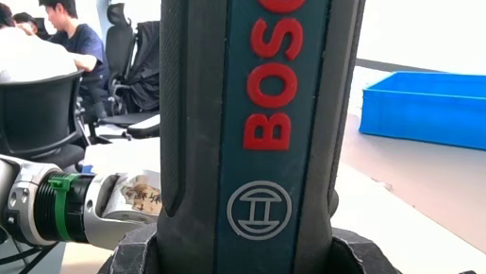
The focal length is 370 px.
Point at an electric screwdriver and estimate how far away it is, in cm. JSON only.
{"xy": [257, 50], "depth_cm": 5.8}
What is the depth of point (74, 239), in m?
0.289
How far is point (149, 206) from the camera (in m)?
0.267
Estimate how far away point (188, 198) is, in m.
0.068
